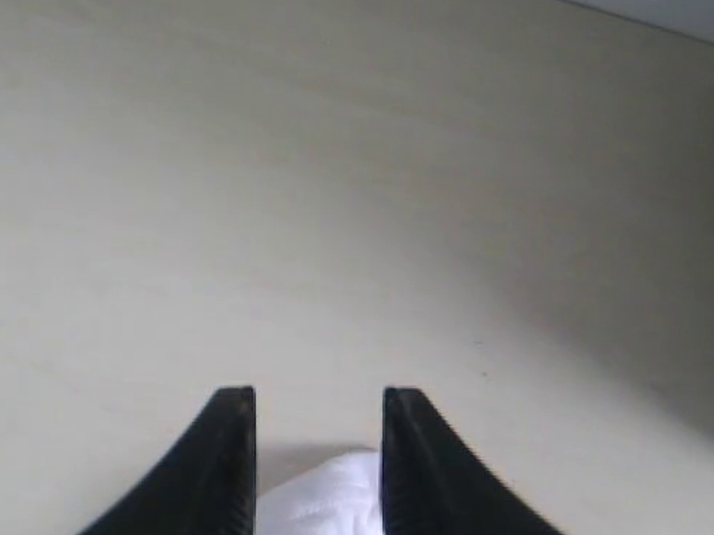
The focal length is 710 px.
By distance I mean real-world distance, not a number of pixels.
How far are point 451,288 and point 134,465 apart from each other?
0.162 metres

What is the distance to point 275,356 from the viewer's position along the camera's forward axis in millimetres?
316

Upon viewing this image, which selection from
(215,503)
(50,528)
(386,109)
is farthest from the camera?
(386,109)

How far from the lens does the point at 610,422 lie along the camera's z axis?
340 millimetres

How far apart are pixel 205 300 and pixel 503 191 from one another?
160 millimetres

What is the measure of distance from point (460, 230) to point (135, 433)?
0.583 feet

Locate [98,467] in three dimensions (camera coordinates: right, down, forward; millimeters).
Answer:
(-104, 80, 286)

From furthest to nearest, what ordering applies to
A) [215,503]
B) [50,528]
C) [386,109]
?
[386,109] → [50,528] → [215,503]

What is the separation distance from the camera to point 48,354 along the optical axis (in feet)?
0.970

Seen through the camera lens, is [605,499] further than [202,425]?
Yes

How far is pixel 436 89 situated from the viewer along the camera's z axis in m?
0.381

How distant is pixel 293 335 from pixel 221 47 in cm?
15.4

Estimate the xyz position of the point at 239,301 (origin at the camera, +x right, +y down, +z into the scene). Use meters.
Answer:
(-0.053, 0.015, 0.320)

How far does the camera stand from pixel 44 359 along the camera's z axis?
29.4 cm

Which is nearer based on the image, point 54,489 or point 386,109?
point 54,489

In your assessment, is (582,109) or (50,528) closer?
(50,528)

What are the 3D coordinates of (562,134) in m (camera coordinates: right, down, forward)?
(0.109, -0.071, 0.388)

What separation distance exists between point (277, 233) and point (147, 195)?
6.2 cm

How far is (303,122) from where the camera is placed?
0.357 metres

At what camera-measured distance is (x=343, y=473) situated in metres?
0.305

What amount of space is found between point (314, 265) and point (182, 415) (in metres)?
0.090

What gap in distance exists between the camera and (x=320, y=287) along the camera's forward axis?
0.331 meters

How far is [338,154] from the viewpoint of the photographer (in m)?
0.355
